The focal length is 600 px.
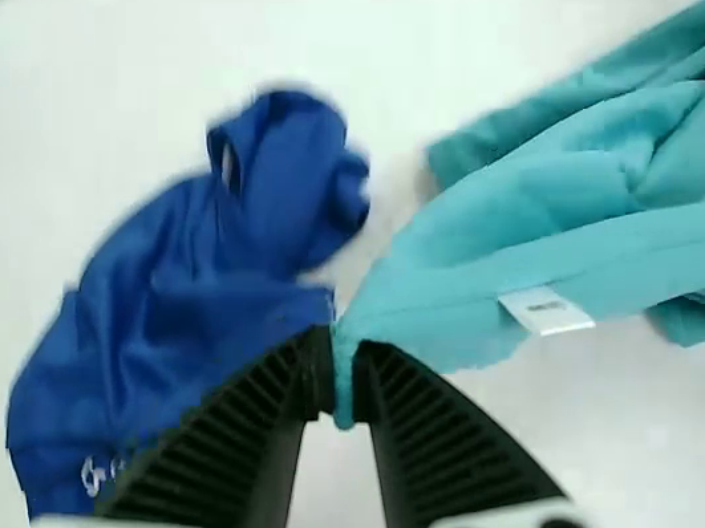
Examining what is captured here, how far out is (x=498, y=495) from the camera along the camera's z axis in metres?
0.083

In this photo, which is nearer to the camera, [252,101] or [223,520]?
[223,520]

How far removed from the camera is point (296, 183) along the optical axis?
315 millimetres

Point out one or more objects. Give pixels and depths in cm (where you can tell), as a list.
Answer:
- rumpled blue cloth shirt (185, 297): 31.9 cm
- teal shirt (583, 244)

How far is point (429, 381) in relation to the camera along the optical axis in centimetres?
11.2

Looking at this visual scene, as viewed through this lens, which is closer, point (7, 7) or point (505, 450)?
point (505, 450)

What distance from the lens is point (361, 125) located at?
1.118 ft

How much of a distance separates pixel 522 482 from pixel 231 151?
266mm

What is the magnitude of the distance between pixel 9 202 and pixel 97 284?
0.514 feet

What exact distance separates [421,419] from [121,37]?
41.4cm

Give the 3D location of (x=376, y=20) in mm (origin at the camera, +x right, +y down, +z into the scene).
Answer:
(14, -142, 349)

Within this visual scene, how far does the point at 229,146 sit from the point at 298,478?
0.179 metres

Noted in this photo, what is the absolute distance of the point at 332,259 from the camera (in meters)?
0.334

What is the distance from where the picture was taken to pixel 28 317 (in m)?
0.415

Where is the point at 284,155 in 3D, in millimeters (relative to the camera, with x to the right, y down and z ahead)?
(-36, -57, 317)

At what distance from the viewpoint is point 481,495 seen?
84 mm

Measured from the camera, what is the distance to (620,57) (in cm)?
27.3

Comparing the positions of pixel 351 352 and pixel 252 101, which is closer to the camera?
pixel 351 352
